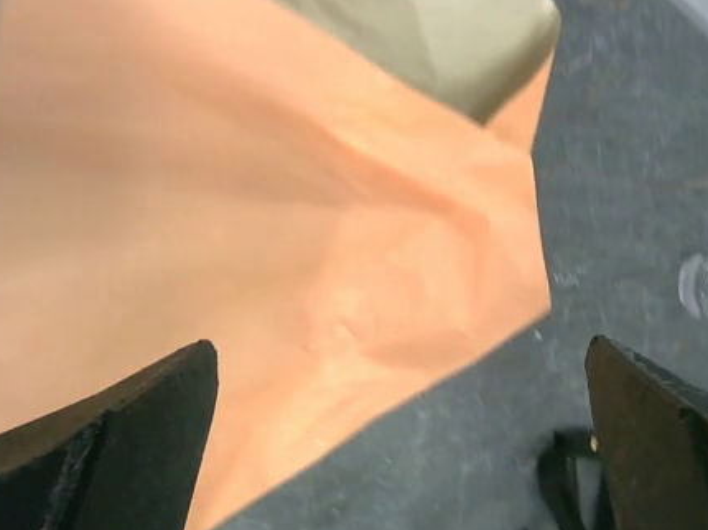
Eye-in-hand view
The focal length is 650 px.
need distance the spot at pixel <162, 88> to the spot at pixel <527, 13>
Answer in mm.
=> Just about 322 mm.
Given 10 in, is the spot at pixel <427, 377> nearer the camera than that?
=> No.
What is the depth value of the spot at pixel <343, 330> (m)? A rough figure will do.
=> That's 0.34 m.
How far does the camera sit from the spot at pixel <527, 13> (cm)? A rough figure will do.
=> Somewhere near 48 cm.
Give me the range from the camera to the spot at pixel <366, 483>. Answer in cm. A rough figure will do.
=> Around 41 cm.
